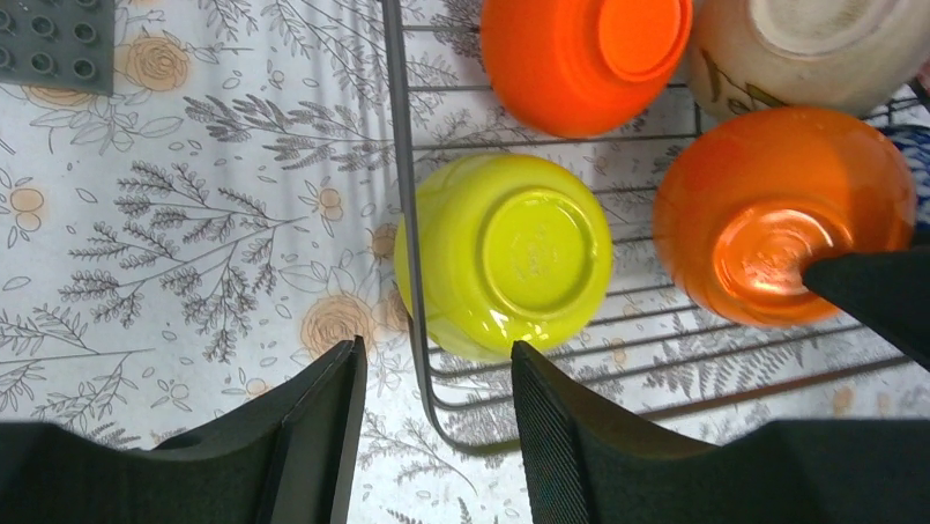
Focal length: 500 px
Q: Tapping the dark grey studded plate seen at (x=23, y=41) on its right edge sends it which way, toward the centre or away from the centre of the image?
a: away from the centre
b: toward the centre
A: a
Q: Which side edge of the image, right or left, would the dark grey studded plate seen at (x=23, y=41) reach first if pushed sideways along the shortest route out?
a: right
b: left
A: b
